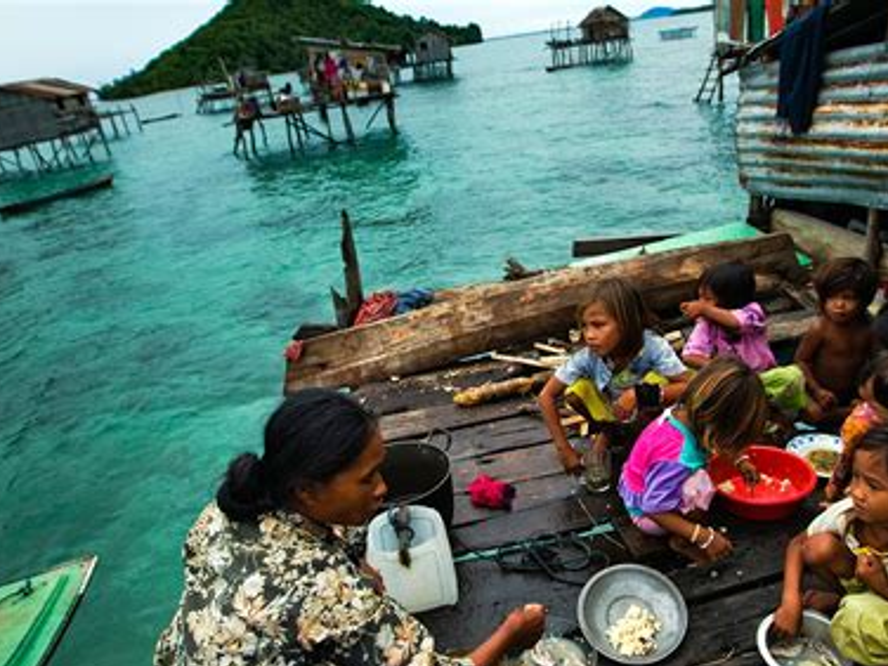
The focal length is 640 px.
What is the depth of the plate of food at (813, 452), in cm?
372.5
